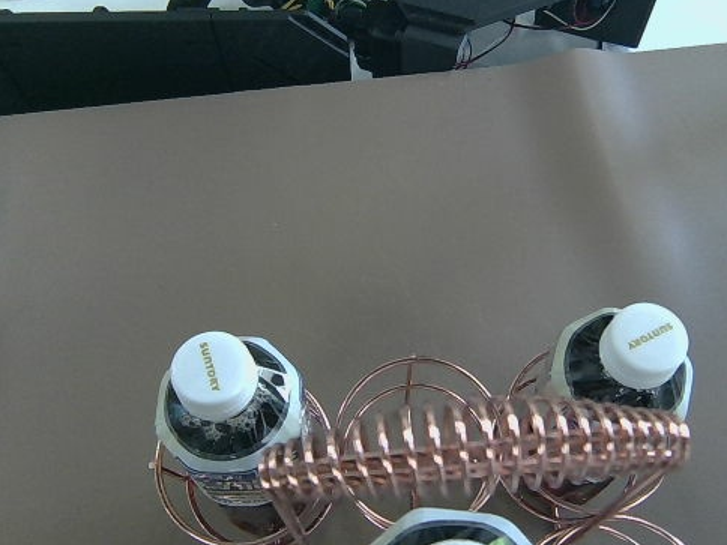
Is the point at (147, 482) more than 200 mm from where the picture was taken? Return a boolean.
True
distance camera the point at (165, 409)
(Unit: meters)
Around 0.292 m
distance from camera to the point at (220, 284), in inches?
Around 20.1 in
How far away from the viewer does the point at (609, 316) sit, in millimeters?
Around 304 mm
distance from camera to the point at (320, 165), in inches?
Around 21.5 in
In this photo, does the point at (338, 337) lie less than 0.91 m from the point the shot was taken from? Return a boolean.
True
